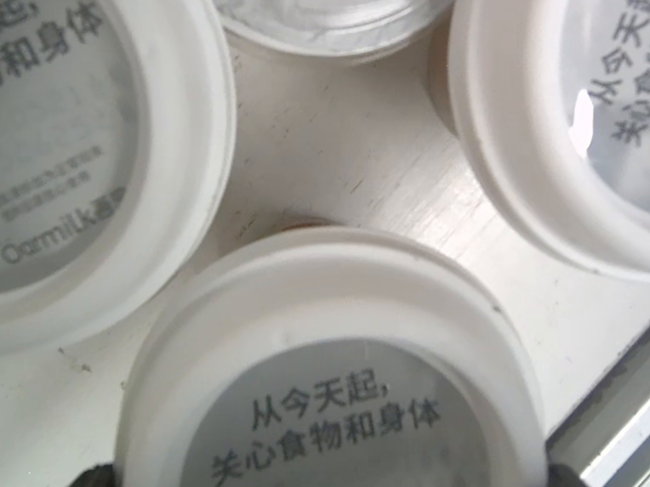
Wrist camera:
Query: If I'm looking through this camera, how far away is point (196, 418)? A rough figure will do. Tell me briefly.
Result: About 85 millimeters.
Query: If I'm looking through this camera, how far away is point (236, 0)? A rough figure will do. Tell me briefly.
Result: About 93 millimeters.
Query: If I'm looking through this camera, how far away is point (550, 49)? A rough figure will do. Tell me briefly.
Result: About 79 millimeters.
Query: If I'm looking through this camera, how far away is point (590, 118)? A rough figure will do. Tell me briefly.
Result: About 90 millimeters.
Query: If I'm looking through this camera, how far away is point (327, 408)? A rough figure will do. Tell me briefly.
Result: About 88 millimeters.
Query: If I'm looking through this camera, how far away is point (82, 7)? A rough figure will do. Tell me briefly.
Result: About 81 millimeters.
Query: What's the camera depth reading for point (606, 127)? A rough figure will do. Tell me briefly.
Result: Its depth is about 90 millimeters.
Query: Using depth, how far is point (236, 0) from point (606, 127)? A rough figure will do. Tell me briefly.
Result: Approximately 64 millimeters.
